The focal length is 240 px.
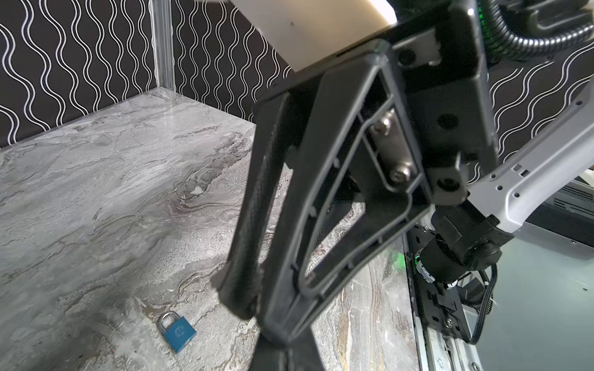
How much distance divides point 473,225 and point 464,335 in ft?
0.494

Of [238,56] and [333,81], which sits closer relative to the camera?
[333,81]

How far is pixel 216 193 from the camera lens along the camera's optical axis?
1.442 ft

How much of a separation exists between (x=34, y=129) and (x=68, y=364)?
0.445 m

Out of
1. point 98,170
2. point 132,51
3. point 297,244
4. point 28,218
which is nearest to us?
point 297,244

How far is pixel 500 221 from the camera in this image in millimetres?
316

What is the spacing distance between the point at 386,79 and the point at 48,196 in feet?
1.598

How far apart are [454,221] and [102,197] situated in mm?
541

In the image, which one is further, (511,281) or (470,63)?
(511,281)

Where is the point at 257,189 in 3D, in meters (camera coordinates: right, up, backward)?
(-0.015, -0.001, -0.086)

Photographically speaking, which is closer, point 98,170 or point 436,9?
point 436,9

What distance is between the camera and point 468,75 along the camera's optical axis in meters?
0.081

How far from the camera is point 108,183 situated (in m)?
0.389

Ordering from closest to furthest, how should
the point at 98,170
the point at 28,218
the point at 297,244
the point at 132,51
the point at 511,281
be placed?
the point at 297,244 < the point at 28,218 < the point at 98,170 < the point at 511,281 < the point at 132,51

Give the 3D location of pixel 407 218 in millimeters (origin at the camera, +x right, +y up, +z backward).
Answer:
(44, -12, -98)

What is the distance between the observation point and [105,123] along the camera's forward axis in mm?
492

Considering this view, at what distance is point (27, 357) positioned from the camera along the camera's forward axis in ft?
0.749

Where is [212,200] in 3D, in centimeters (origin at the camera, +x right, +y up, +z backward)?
(-15.3, -2.3, -42.7)

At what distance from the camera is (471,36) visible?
0.074 metres

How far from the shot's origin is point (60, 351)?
0.238 metres

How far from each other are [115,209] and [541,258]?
847 mm

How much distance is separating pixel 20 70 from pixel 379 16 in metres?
0.613

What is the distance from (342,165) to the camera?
7.4cm
